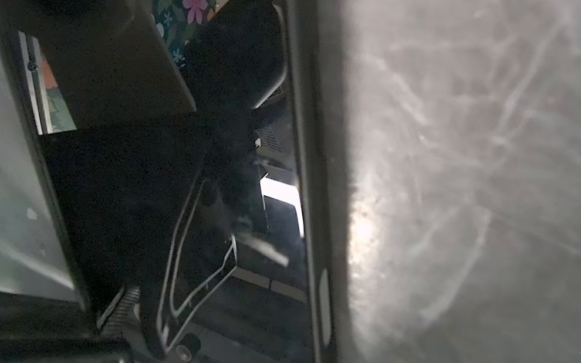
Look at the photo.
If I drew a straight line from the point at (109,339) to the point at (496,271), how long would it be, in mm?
Approximately 95 mm.
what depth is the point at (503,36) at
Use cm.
Approximately 6.2 cm.
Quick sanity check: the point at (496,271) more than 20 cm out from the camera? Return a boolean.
False
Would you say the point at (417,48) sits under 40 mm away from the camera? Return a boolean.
False
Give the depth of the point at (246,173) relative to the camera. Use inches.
Approximately 3.3 in.
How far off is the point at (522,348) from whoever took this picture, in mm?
Approximately 74 mm.
